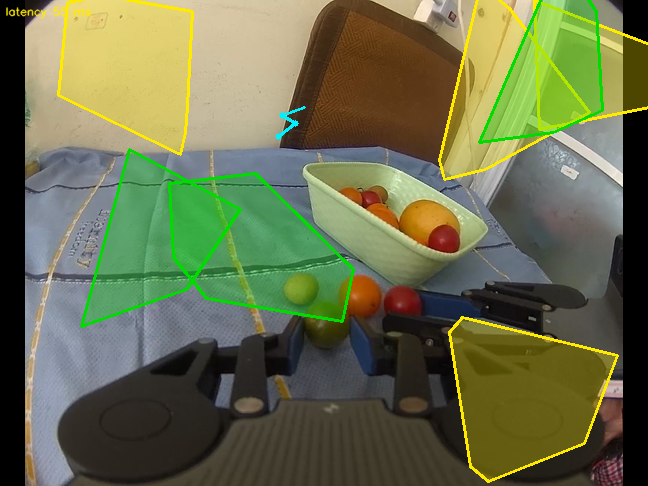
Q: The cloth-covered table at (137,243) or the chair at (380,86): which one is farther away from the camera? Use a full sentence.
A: Of the pair the cloth-covered table at (137,243) and the chair at (380,86), the one farther out is the chair.
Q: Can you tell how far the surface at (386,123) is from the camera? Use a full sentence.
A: The depth at the surface at (386,123) is 18 inches.
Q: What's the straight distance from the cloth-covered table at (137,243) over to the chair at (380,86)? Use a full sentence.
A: The real-world distance between the cloth-covered table at (137,243) and the chair at (380,86) is approximately 16 inches.
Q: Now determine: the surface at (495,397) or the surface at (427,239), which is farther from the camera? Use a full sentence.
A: Between the surface at (495,397) and the surface at (427,239), the greater distance from the camera belongs to the surface at (427,239).
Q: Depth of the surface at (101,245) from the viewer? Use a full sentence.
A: In this image, the depth of the surface at (101,245) is roughly 7 inches.
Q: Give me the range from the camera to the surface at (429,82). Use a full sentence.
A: The depth of the surface at (429,82) is 16 inches.
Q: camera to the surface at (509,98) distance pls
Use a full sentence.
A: The surface at (509,98) appears at a camera distance of 19 inches.
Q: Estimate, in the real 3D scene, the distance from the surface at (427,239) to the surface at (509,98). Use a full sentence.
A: The segment joining the surface at (427,239) and the surface at (509,98) has a length of 21 inches.
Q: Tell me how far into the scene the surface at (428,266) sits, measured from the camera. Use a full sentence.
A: In this image, the depth of the surface at (428,266) is roughly 8 inches.
